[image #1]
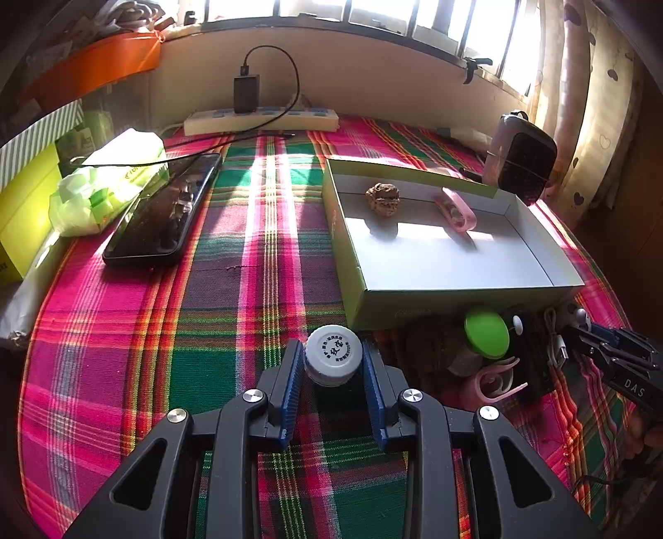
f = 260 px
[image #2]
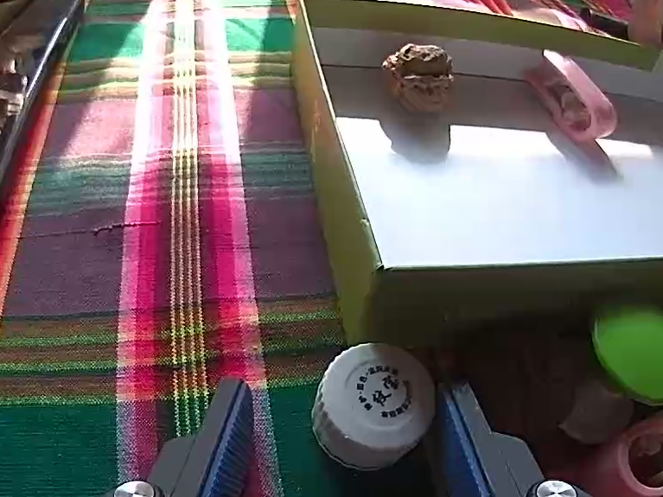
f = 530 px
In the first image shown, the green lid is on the right.
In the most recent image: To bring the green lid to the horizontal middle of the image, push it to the left.
